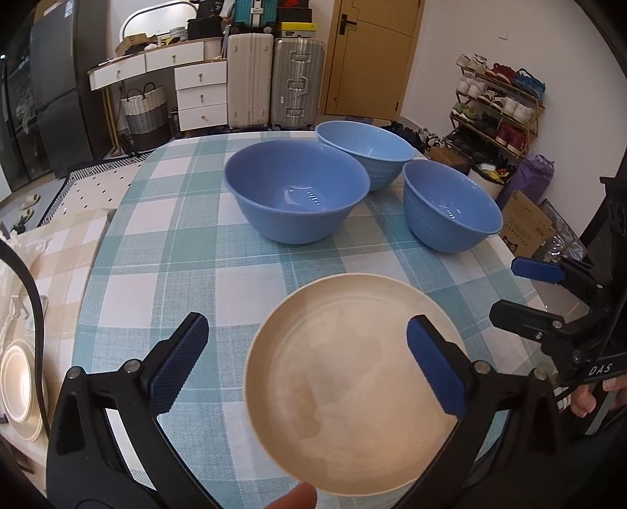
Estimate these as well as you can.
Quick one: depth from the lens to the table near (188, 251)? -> Roughly 33.6 centimeters from the viewpoint.
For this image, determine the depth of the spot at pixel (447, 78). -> The depth is 190.8 centimeters.
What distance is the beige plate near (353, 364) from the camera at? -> Looks like 24.3 centimeters.
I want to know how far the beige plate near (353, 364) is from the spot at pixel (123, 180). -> They're about 192.6 centimeters apart.
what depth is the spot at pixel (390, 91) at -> 262.6 centimeters.
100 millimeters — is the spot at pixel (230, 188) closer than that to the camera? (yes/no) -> No.
